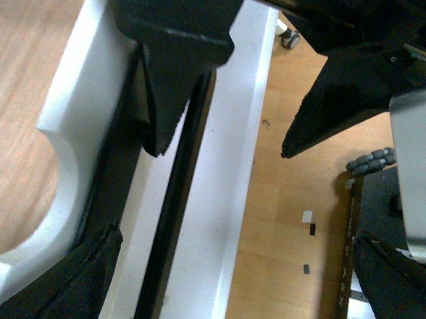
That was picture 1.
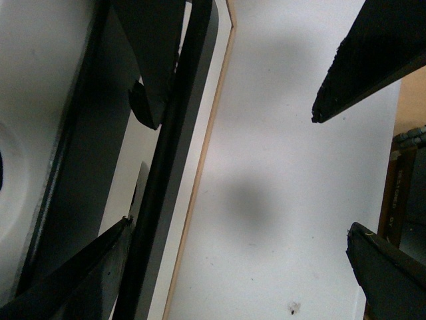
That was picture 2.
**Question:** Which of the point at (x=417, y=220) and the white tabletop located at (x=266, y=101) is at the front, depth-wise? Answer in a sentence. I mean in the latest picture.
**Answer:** Of the point at (x=417, y=220) and the white tabletop located at (x=266, y=101), the camera is closer to the white tabletop located at (x=266, y=101).

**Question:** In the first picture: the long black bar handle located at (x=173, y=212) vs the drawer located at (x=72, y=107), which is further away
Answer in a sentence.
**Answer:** Comparing the long black bar handle located at (x=173, y=212) with the drawer located at (x=72, y=107), the object at greater depth is the long black bar handle.

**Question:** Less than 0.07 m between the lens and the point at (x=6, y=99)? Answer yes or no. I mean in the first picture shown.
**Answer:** No

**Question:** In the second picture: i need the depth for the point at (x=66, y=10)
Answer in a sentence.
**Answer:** The estimated depth of the point at (x=66, y=10) from the camera is 0.080 m.

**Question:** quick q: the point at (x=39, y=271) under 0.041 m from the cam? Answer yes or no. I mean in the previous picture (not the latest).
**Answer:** No

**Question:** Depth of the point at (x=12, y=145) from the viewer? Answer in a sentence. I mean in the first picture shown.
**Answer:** From where the picture was taken, the point at (x=12, y=145) is about 0.163 m away.

